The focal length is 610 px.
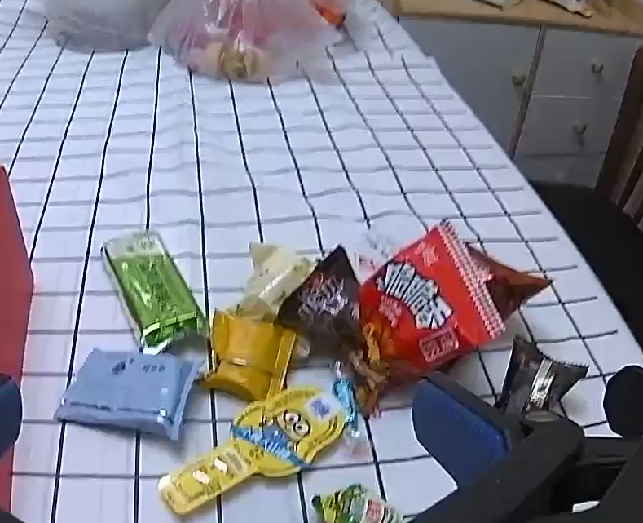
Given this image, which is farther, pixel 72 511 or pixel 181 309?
pixel 181 309

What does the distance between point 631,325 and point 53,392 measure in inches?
35.61

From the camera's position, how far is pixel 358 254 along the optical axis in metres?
0.477

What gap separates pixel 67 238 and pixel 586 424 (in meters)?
0.433

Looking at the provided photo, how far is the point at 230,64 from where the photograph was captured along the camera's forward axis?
2.316 feet

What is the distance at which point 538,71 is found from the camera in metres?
1.055

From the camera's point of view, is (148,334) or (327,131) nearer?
(148,334)

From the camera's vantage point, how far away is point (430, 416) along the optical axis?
0.129 m

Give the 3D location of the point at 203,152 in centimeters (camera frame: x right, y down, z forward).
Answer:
(-11.5, -10.7, 58.3)

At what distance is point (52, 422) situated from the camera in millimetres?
351

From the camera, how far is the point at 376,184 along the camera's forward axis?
58.1 cm

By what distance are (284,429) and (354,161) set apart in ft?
1.059

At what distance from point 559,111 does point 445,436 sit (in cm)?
114.6

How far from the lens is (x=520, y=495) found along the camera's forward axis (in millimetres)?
76

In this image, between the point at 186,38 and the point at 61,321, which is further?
the point at 186,38

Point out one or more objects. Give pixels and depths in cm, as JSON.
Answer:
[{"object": "yellow cartoon pouch", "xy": [266, 445], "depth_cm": 35.2}, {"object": "table", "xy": [266, 147], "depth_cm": 61.2}, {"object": "light blue packet", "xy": [128, 393], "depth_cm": 35.5}, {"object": "yellow packet", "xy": [250, 355], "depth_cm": 38.3}, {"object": "dark brown packet", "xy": [323, 302], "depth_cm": 38.8}, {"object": "small green sweet", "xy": [358, 514], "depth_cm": 31.8}]

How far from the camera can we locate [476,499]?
75mm

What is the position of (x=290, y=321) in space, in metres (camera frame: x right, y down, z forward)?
(-0.020, 0.039, 0.395)
